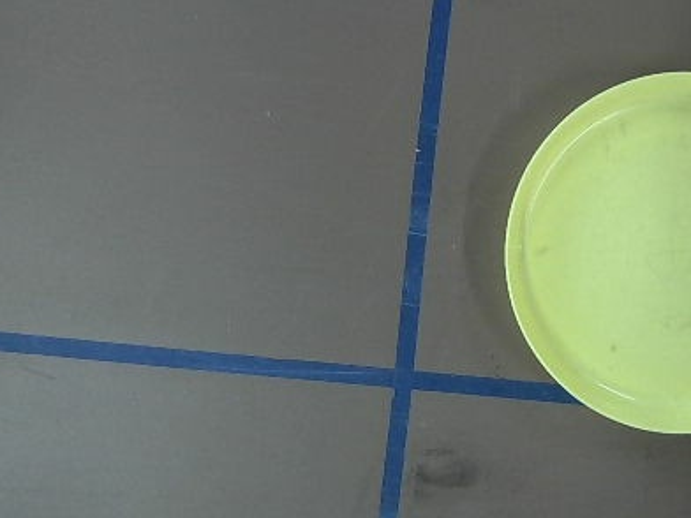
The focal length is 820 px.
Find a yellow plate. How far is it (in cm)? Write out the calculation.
Position in the image: (683, 228)
Opposite edges: (682, 73), (682, 432)
Apparent size = 432 − 73 = 359 px
Actual size ≈ 18.4 cm
Distance from the camera = focal length × actual size ÷ apparent size = 820 × 18.4 ÷ 359 = 42.0 cm
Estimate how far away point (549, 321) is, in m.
0.424
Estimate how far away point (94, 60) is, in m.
0.412
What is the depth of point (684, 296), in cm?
42.9
